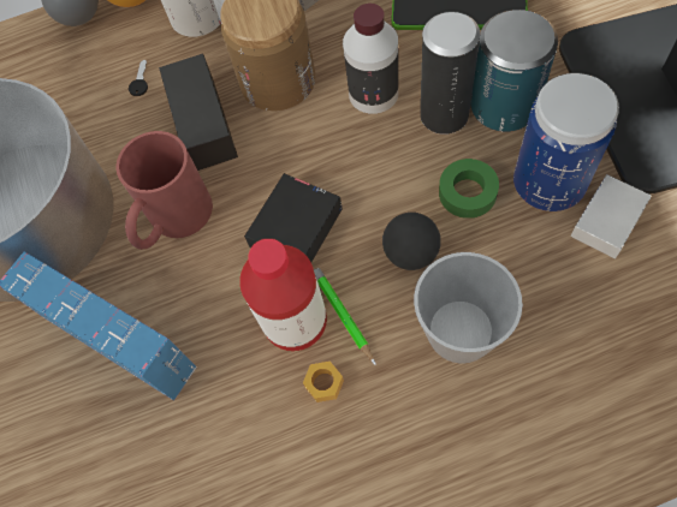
Query: Guess how far the bottle at (284, 294) is from the lens. A rough figure will do. Answer in a sentence.
Result: The camera is separated from the bottle at (284, 294) by 56 centimetres.
Query: If I'm looking through this camera, how far away is the mug at (170, 202)? A rough figure will do. Answer in a sentence.
Result: The mug at (170, 202) has a depth from the camera of 67 centimetres.
Query: Checking: how far is the jar at (268, 45) from my camera right now? A rough figure will do. Answer in a sentence.
Result: From the look of it, the jar at (268, 45) is 69 centimetres from the camera.
Query: does point (565, 101) sit further than 90 centimetres away from the lens
Result: no
Query: For the log: distance between the bottle at (284, 294) and point (542, 172)? A rough figure will do. Answer in a sentence.
Result: Point (542, 172) lies at a distance from the bottle at (284, 294) of about 27 centimetres.
Query: Please tell me the depth of point (542, 172) as seen from the camera. A rough figure will do. Answer in a sentence.
Result: Measured from the camera, point (542, 172) is 65 centimetres away.
